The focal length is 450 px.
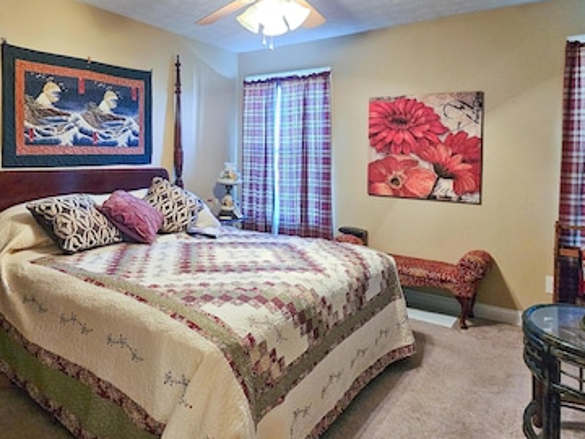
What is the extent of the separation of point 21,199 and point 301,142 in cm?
281

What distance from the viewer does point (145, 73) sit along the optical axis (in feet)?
12.8

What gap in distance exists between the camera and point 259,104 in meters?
4.96

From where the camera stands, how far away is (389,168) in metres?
4.43

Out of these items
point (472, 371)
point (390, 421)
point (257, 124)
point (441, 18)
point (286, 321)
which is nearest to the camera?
point (286, 321)

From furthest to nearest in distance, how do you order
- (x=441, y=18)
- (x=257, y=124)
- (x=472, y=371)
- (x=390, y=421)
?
1. (x=257, y=124)
2. (x=441, y=18)
3. (x=472, y=371)
4. (x=390, y=421)

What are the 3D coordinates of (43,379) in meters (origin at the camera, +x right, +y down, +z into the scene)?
(-1.27, 0.80, 2.21)

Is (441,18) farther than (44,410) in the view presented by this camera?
Yes

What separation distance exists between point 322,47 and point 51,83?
2756 millimetres

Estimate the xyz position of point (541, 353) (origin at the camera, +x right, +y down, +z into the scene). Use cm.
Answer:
(99, 52, 213)

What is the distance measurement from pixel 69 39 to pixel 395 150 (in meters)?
3.08

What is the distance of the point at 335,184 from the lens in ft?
15.5

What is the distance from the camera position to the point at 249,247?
309 centimetres

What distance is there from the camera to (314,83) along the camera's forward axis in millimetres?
4629

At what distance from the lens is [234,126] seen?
16.9 ft

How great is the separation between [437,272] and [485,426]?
4.90 feet

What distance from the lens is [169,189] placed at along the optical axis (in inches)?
146

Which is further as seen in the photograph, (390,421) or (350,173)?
(350,173)

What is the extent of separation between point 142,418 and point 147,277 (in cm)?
69

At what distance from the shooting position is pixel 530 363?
222 centimetres

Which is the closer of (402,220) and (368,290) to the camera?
(368,290)

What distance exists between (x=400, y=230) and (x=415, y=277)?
62cm

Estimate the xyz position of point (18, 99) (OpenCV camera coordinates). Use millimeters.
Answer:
(-2025, -877, 2924)
